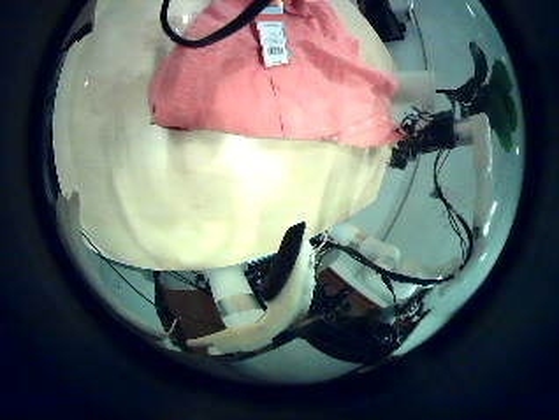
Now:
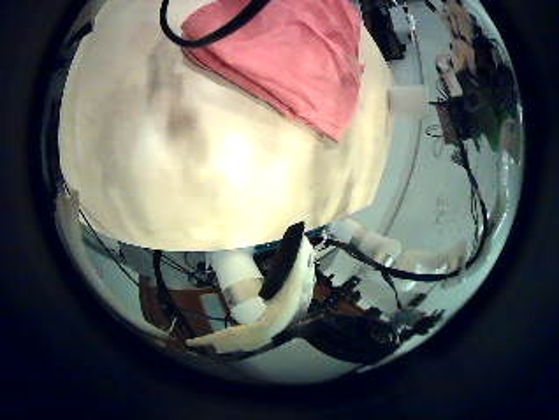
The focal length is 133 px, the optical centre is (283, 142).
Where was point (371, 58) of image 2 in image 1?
[370, 45]
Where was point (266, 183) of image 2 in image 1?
[242, 214]
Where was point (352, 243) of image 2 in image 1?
[352, 247]
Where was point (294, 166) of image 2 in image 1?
[273, 192]
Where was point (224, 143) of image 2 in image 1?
[185, 186]
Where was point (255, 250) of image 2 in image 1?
[251, 261]
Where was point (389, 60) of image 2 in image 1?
[387, 41]
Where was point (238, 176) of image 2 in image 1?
[209, 212]
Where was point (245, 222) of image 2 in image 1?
[229, 246]
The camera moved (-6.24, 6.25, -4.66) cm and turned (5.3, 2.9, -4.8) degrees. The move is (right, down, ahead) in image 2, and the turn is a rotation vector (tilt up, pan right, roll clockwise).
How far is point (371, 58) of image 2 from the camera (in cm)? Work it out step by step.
In image 1: (370, 45)
Lens distortion: too large to triangulate
Estimated depth ≈ 40.8 cm
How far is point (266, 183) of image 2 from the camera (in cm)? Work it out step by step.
In image 1: (242, 214)
Lens distortion: too large to triangulate
Estimated depth ≈ 24.5 cm
